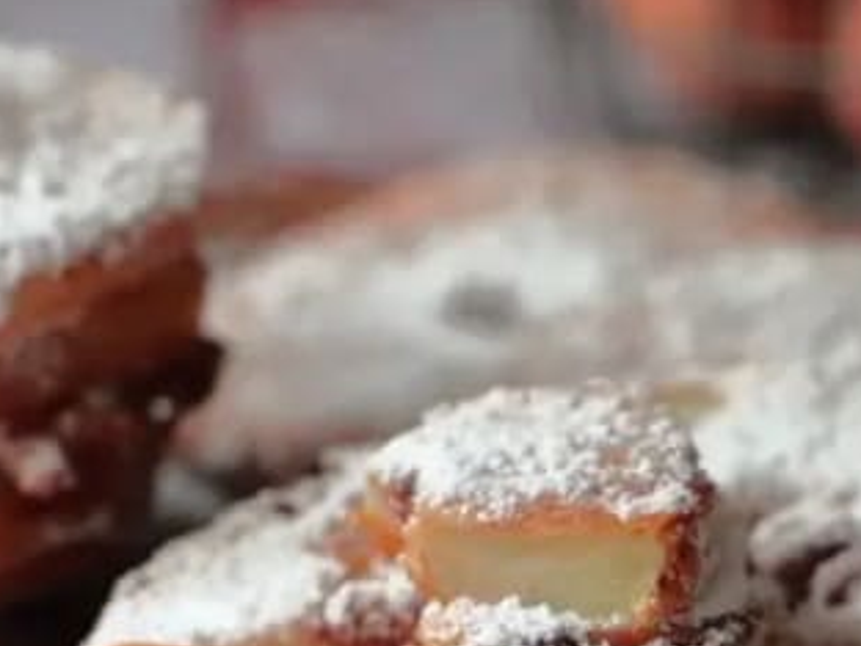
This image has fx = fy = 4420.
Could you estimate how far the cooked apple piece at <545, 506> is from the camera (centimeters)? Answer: 40.2 cm
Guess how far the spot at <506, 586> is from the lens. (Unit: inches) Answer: 15.8 in
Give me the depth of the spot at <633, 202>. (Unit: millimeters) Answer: 597 mm
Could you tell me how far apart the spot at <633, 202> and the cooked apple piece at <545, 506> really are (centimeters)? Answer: 20.1 cm
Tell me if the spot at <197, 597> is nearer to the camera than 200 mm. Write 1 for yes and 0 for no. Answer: 0
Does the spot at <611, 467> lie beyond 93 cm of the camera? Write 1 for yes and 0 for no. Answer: 0
